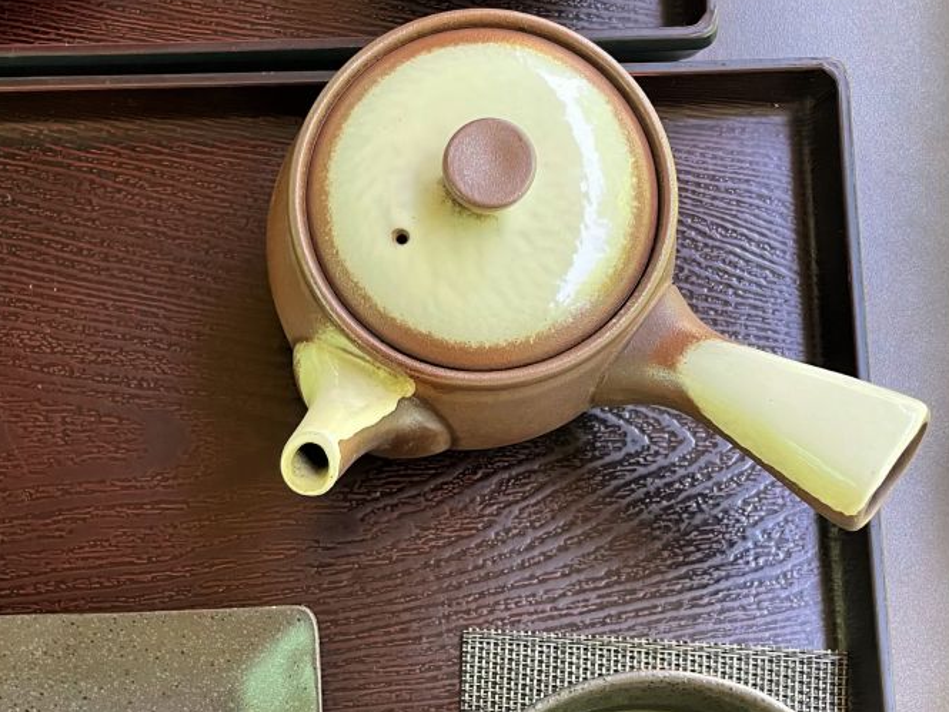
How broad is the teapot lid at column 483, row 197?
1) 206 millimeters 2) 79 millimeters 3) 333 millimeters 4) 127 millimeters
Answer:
2)
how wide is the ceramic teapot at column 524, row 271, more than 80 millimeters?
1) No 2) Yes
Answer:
2)
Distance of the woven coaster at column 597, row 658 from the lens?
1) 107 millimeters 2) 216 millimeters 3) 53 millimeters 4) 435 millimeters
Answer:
4)
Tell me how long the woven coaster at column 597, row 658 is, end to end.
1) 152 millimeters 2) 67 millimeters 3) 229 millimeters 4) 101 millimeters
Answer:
4)
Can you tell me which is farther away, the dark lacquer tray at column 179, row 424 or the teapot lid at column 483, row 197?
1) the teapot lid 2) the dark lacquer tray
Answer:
2)
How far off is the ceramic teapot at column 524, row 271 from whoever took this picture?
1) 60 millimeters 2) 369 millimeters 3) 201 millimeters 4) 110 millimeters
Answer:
2)
